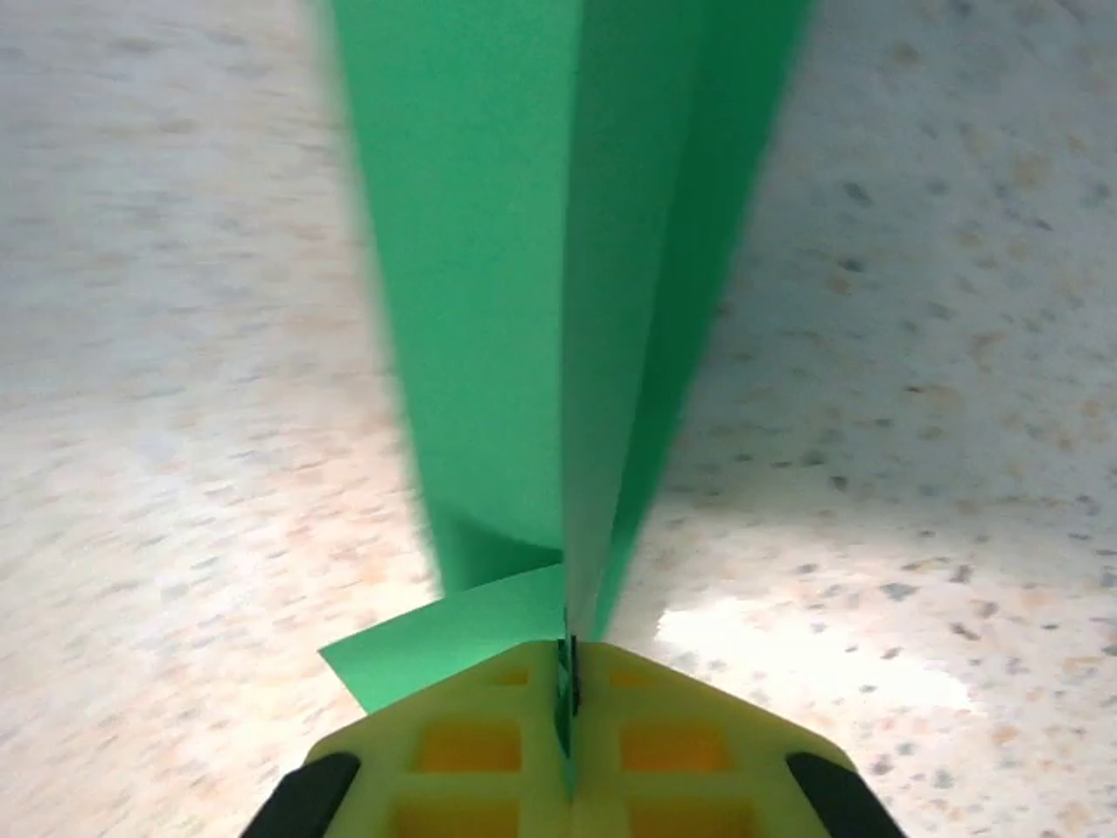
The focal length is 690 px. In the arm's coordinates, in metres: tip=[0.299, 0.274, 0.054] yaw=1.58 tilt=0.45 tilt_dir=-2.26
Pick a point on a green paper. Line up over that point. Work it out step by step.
Green paper: pixel (402, 655)
Going straight down, the gripper lands at: (642, 573)
Offset right in the image: about -0.041 m
Offset up in the image: about -0.014 m
Image right, in the arm's axes = (cos(yaw), sin(yaw)) = (cos(1.58), sin(1.58)) = (-0.009, 1.000)
Image up, in the arm's axes = (-sin(yaw), cos(yaw)) = (-1.000, -0.009)
Move = offset right * image right + offset up * image up = -0.041 * (-0.009, 1.000) + (-0.014) * (-1.000, -0.009) = (0.014, -0.041) m
Target = tip + move = (0.299, 0.274) + (0.014, -0.041) = (0.313, 0.233) m
Distance to move = sqrt(0.014^2 + (-0.041)^2) = 0.043 m
Lined up already (within 0.02 m)? 0.043 >= 0.02, so no
